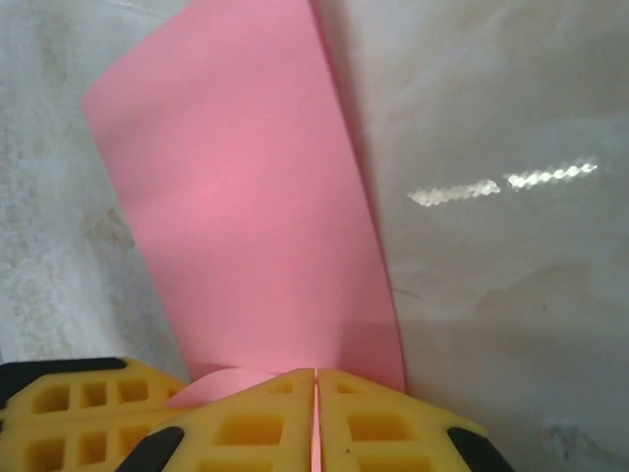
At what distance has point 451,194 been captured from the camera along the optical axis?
2.76 inches

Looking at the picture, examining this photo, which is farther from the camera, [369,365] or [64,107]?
[64,107]

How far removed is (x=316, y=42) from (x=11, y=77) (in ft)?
0.787

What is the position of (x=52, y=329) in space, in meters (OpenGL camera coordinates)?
(-0.200, -0.068, -0.291)

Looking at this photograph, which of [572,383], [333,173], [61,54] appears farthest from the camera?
[61,54]

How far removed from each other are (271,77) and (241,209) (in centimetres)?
3.6

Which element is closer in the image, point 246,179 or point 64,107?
point 246,179

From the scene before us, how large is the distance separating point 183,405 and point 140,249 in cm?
6.4

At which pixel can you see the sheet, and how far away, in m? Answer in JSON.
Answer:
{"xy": [246, 227], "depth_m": 0.107}

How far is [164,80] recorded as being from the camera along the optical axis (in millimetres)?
117

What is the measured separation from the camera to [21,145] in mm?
244

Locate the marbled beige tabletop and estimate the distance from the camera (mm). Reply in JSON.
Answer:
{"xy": [491, 128], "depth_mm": 63}

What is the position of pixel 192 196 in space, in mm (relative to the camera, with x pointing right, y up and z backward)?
(-39, 14, -122)

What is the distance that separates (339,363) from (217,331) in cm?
5.2

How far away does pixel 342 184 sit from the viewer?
0.274 ft

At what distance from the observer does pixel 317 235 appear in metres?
0.091

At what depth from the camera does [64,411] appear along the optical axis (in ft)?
0.390

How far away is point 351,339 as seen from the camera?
9.1cm

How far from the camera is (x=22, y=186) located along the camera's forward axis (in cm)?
26.5
